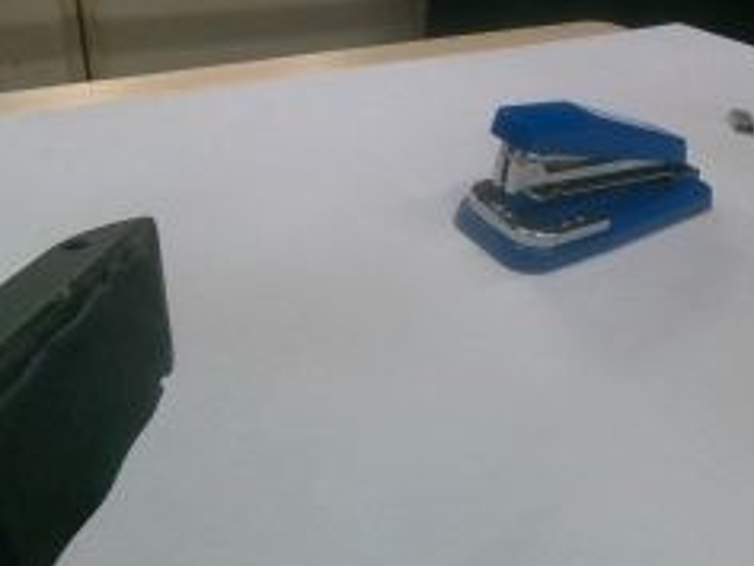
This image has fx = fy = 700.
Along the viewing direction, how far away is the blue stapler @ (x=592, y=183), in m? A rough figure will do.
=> roughly 0.32 metres
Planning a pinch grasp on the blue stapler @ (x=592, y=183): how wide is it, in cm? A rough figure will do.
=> roughly 7 centimetres
